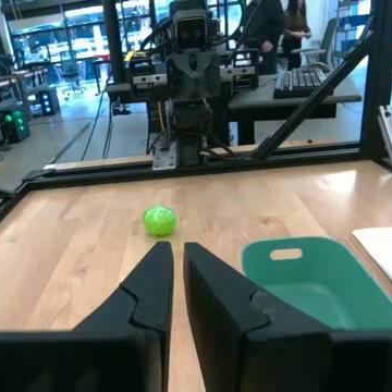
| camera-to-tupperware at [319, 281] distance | 14.8 in |
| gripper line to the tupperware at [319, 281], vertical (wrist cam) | 6.1 in down |
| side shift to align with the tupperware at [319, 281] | 6.8 in to the right |
